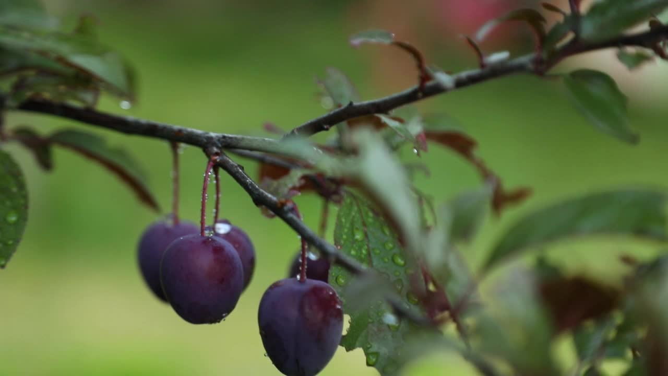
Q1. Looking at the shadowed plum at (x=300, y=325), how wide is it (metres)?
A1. 0.027 m.

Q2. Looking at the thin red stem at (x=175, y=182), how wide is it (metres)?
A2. 0.002 m.

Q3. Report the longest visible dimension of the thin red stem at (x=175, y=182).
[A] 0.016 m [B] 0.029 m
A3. B

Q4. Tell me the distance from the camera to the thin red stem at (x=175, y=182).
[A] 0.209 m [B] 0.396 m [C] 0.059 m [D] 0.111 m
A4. B

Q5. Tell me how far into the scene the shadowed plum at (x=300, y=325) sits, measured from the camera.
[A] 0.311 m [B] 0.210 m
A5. A

